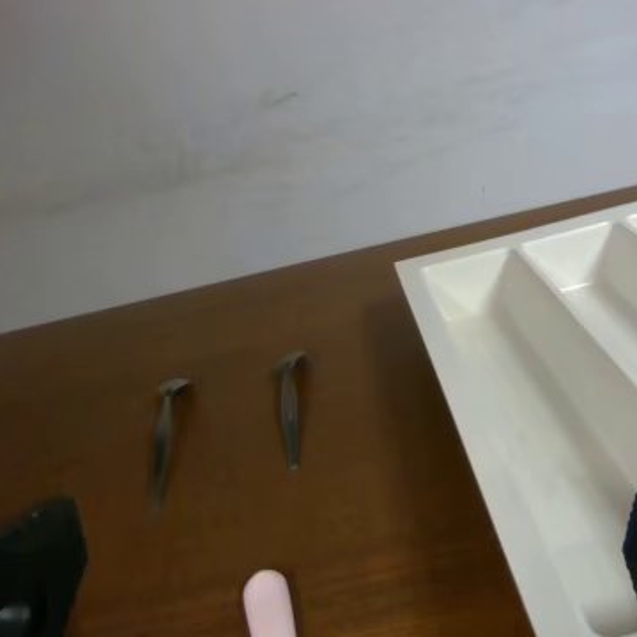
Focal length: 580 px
Along the gripper's pointing direction, how far is the fingertip plane from the shiny metal cutlery handle at column 174, row 386? (Unit: cm) -> 32.1
The shiny metal cutlery handle at column 174, row 386, left or right of the fingertips, and how much? (Unit: cm) -> left 15.0
